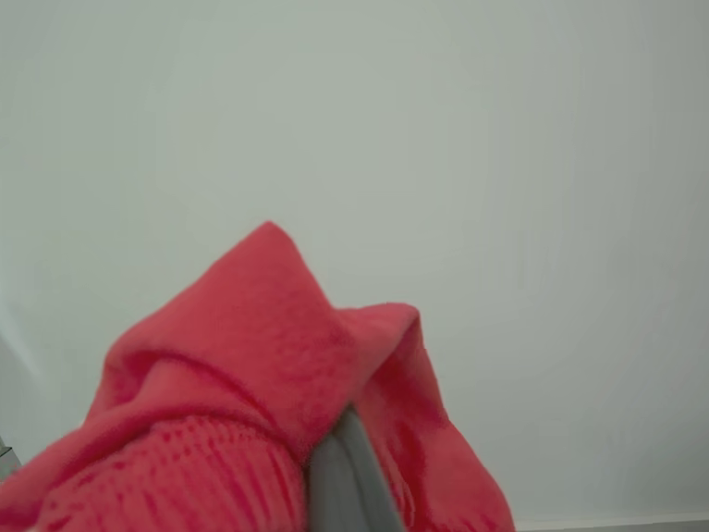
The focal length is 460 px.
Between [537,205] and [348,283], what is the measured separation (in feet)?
0.841

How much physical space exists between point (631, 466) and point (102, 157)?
897mm

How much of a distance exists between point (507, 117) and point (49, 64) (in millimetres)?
683

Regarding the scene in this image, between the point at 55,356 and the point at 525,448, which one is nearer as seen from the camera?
the point at 525,448

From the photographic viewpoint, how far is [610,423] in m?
0.606

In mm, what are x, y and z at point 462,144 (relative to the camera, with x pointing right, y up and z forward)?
(125, 142, 566)

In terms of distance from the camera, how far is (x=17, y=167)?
2.453 feet

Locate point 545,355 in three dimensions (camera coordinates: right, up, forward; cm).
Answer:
(24.4, -11.7, 60.5)

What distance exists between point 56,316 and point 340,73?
709 millimetres

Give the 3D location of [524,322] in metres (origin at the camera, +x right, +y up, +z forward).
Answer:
(0.214, -0.073, 0.601)

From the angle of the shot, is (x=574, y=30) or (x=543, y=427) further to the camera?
(x=543, y=427)

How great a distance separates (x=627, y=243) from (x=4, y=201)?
997 millimetres

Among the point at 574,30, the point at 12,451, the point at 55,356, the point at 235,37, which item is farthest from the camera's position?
the point at 55,356

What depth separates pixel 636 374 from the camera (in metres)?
0.583

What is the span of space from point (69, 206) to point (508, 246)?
27.88 inches

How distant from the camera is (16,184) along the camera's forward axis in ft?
2.485

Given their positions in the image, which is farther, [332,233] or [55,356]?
[55,356]

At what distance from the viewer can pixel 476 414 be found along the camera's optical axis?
650 mm

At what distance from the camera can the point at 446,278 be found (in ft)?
2.005

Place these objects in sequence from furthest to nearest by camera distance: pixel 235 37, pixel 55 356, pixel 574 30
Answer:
1. pixel 55 356
2. pixel 235 37
3. pixel 574 30

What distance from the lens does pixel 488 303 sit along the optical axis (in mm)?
606

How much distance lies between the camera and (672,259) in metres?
0.542

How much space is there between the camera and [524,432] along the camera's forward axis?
25.15 inches
